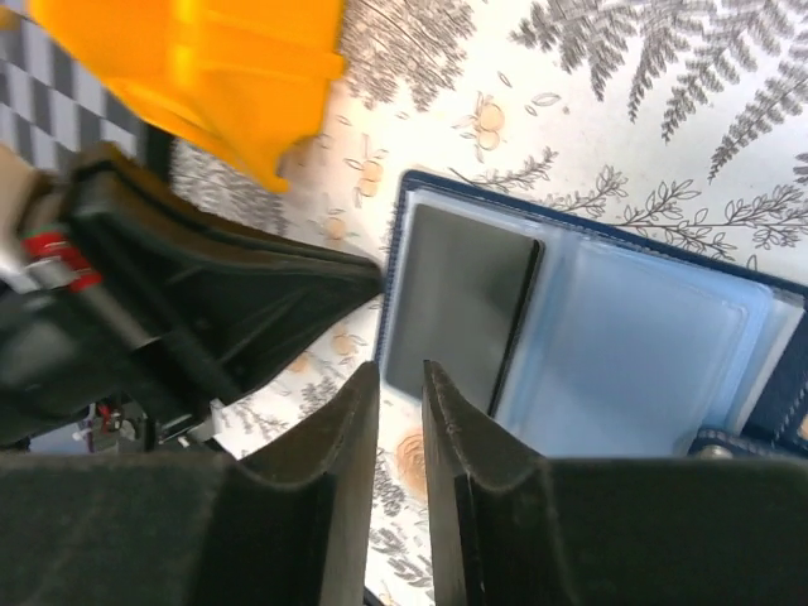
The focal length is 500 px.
Q1. pos of the wallet relative to cam, x forward, y left, z up, in millimeters
A1. (170, -68, -11)

